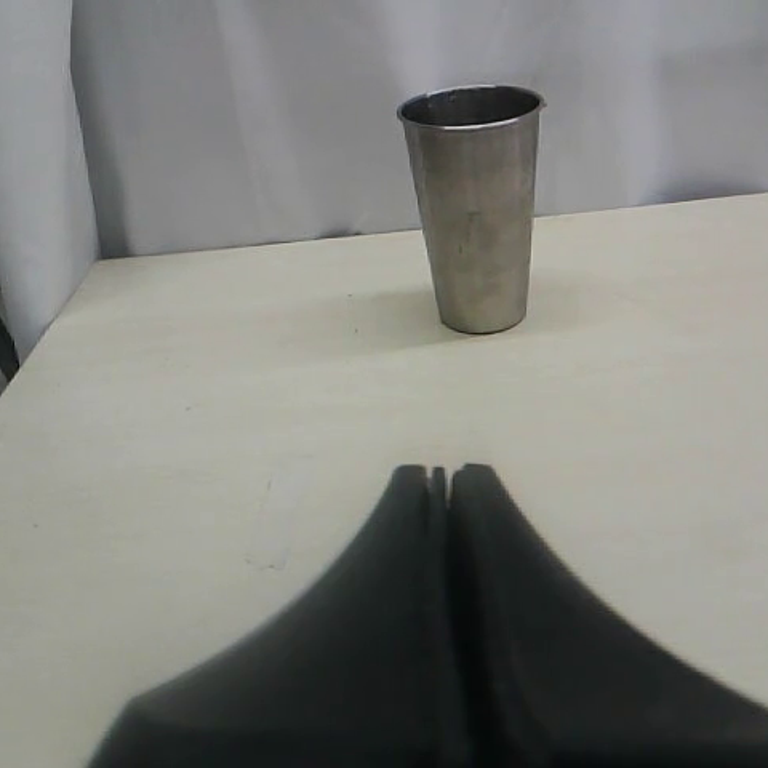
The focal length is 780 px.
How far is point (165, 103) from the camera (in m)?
0.609
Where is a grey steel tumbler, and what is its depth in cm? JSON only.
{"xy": [474, 136], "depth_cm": 44.0}
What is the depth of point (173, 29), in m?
0.581
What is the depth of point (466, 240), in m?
0.480
